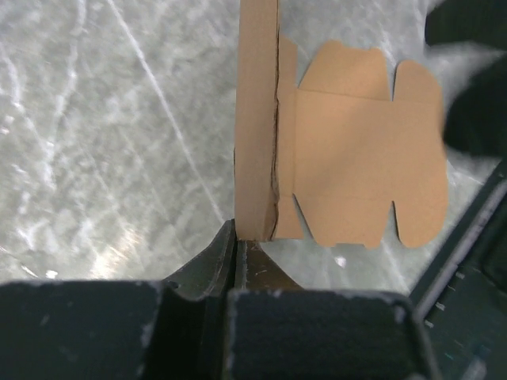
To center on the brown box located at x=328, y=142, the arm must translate right.
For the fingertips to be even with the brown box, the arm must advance 14.2 cm.
